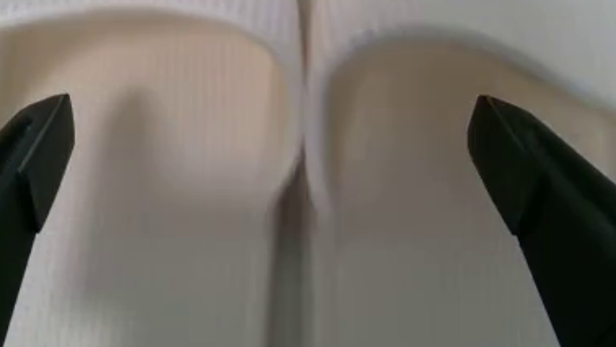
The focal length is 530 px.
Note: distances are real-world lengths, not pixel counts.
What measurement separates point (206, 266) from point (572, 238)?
0.305 ft

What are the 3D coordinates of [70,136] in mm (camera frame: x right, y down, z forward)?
(-56, -9, 120)

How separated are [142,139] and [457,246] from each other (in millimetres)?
101

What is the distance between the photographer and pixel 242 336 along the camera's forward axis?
0.145m

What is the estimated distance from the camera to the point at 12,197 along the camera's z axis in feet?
0.290

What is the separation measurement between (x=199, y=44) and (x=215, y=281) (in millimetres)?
82

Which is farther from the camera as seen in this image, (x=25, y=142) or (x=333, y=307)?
(x=333, y=307)

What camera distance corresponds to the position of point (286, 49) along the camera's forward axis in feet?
0.399

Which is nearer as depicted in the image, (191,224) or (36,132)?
(36,132)

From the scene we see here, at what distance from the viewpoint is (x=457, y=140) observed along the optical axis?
0.582ft

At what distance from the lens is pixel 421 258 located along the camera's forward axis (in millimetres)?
162

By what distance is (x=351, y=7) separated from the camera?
12.5cm

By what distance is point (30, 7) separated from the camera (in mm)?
110

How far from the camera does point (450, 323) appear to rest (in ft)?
0.509

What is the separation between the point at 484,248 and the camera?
0.166 m

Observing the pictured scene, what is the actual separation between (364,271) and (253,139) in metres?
0.052

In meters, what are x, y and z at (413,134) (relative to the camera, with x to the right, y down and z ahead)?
(0.033, -0.013, 0.177)

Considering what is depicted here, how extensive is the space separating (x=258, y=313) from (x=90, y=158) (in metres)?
0.069

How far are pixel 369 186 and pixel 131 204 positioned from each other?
7.3cm

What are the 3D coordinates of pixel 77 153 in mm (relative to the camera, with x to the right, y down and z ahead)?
(-72, -6, 157)

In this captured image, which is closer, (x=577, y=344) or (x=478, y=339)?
(x=577, y=344)
